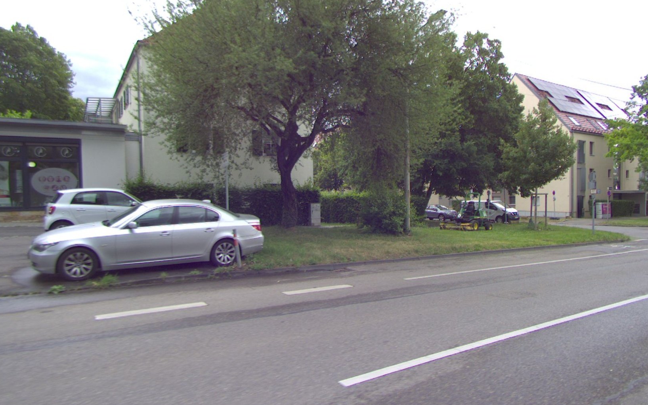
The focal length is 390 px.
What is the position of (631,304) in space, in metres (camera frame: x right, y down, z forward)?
(4.78, 1.53, 6.14)

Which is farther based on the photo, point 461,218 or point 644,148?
point 644,148

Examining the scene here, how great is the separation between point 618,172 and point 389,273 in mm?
51602

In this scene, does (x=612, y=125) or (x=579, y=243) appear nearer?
(x=579, y=243)

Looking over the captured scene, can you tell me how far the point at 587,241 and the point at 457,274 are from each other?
38.6 ft

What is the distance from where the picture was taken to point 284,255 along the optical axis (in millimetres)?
9480

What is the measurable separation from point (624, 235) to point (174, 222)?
69.9 ft

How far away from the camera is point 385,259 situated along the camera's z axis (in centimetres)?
1074

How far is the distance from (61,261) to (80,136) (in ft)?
38.8

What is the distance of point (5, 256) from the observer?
352 inches

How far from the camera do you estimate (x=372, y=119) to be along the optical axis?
1154 centimetres

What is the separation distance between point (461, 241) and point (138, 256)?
33.6 ft

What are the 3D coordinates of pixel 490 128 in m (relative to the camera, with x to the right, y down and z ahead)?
(11.00, -4.74, 26.17)

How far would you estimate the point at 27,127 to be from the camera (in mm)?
15942

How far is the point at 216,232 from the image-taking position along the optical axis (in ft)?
28.7

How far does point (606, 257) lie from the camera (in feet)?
39.0

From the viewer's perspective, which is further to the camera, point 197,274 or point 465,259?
point 465,259

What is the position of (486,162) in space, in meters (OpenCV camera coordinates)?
(10.08, -2.41, 24.53)

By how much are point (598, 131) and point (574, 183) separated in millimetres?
5424

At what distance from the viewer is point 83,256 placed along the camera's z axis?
24.5ft

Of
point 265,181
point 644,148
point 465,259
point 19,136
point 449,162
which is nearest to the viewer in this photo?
point 465,259

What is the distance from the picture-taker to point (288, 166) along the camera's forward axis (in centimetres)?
1512

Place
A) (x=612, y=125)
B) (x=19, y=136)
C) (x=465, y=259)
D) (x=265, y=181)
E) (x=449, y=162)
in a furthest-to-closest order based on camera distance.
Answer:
(x=612, y=125) > (x=449, y=162) > (x=265, y=181) > (x=19, y=136) > (x=465, y=259)
